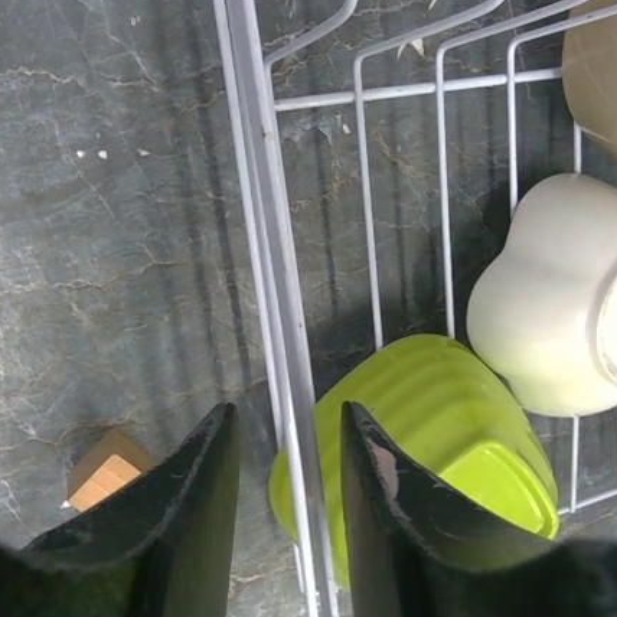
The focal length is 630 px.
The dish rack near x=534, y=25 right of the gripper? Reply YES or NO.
YES
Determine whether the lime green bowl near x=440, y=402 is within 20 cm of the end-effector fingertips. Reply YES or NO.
YES
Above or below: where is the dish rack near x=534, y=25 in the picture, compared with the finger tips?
above
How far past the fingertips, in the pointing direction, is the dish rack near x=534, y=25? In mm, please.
174
